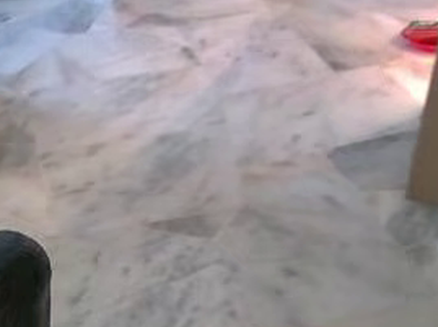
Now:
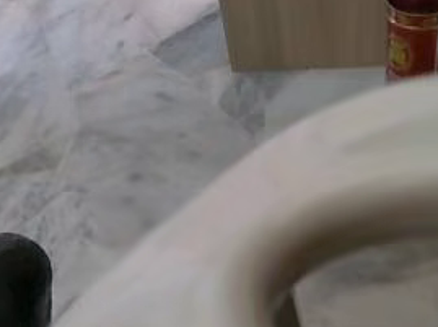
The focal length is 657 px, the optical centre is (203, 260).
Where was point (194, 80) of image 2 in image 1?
[365, 194]
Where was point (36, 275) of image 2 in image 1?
on the gripper
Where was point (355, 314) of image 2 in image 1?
out of view
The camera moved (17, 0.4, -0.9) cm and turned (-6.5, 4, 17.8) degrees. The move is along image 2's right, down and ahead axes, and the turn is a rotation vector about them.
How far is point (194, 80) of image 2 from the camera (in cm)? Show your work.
Match in image 1: (365, 194)
Lens distortion: small
Without the rotation = (365, 194) rotated by (6.5, -4, -17.8) degrees = (281, 80)
Shift in x = 281 - 194 = 87 px
Pixels from centre = 281 - 203 = 78 px
Depth = (focal length * move right - pixels from centre * move ahead) / shift = (657 * 17 - 78 * (-0.9)) / 87 = (11169 - (-70.2)) / 87 = 11239.2 / 87 = 129.2 cm
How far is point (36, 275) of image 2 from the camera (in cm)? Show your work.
Match in image 1: it moves with the camera, so can't triangulate
Estimated depth ~ 9.7 cm
